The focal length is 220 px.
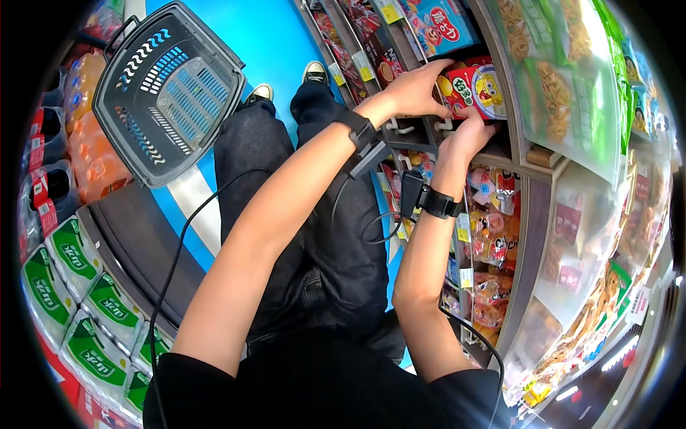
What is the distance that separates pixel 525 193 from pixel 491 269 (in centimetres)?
43.8

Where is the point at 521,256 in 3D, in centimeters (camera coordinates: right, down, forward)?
(29.8, 6.1, 30.5)

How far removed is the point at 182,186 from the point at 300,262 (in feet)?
2.42

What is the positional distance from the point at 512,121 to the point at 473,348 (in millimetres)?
991

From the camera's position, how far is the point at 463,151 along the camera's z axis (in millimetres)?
272

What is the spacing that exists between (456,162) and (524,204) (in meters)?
0.12

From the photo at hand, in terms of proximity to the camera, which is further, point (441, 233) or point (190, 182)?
point (190, 182)

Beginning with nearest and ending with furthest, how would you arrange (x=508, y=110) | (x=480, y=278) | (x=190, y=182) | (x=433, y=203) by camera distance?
(x=508, y=110) < (x=433, y=203) < (x=480, y=278) < (x=190, y=182)

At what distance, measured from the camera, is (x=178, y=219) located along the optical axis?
2.416 feet

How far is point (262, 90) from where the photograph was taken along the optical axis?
0.64m

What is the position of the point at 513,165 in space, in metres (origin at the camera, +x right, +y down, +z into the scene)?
(0.226, -0.079, 0.243)

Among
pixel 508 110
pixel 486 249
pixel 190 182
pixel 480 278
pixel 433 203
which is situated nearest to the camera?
pixel 508 110

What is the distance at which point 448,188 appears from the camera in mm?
296

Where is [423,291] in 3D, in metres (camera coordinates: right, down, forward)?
(0.110, 0.111, 0.326)

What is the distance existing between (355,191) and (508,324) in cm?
51.1

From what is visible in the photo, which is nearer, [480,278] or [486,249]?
[486,249]

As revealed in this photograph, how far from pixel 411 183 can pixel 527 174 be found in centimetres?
17.7

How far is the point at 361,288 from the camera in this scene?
0.39m

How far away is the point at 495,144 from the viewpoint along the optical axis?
30.2 centimetres

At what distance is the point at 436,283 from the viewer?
1.086ft

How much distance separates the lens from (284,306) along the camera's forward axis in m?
0.36

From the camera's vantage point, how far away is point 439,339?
0.25m

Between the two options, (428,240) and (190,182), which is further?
(190,182)
